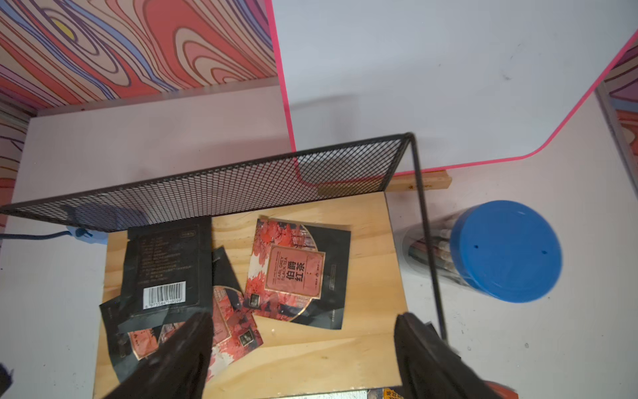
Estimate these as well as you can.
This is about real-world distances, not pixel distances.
Distance (pixel (66, 96), pixel (395, 272)): 71.3cm
Distance (pixel (276, 303), pixel (121, 63)): 51.7cm
Distance (pixel (554, 273), pixel (509, 387)): 27.0cm
pixel (554, 273) depth estimate: 15.3cm
